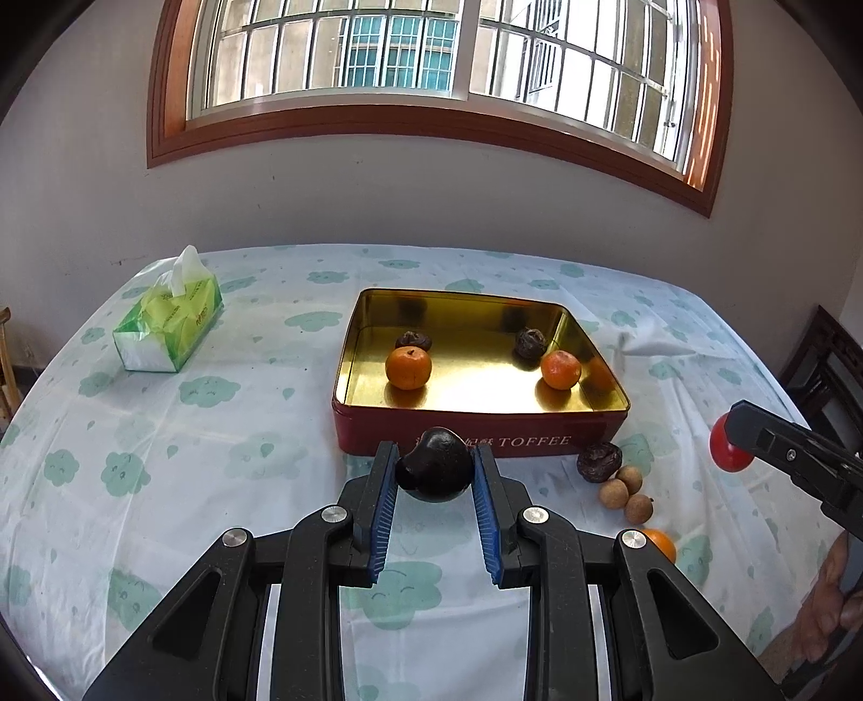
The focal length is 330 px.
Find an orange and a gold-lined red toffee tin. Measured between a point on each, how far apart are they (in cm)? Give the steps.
Orange: pixel (409, 363), depth ≈ 28.4 cm
Gold-lined red toffee tin: pixel (495, 400), depth ≈ 30.2 cm
Gap across the image ≈ 8.5 cm
Depth gap = 30.2 − 28.4 = 1.8 cm
Total distance = √(gap across the image² + depth gap²) = √(8.5² + 1.8²) = 8.7 cm
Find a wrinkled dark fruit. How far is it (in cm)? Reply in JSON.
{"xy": [600, 461], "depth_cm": 22.5}
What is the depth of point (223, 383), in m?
0.275
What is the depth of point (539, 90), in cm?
65.1
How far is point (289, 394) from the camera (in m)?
0.278
